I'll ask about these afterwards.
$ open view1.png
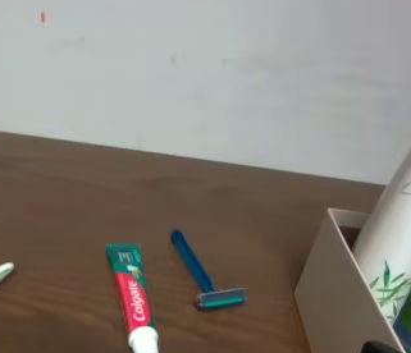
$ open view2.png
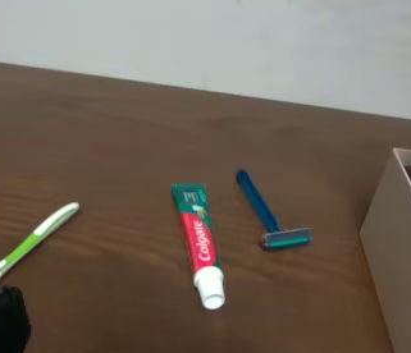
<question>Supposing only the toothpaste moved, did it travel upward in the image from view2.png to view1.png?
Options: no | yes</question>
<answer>no</answer>
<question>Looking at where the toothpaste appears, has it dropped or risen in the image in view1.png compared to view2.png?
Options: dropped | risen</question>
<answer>dropped</answer>
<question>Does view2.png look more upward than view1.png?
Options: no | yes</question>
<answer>no</answer>
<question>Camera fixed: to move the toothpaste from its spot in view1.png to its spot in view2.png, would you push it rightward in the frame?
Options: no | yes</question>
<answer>yes</answer>
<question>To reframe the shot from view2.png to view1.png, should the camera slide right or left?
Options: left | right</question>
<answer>right</answer>
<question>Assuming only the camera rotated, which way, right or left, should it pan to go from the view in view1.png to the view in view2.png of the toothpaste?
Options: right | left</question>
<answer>left</answer>
